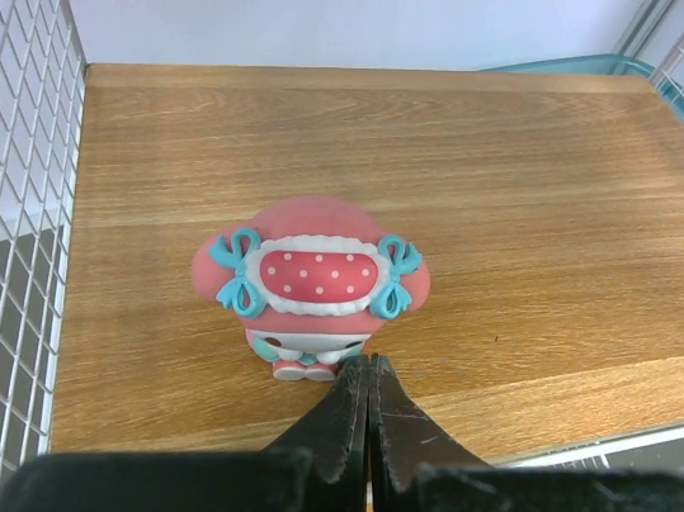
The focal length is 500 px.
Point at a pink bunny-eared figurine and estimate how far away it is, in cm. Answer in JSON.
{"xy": [310, 273], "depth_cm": 10.7}
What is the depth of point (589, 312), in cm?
18.3
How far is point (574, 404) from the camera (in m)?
0.16
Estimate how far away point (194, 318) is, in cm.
15.5
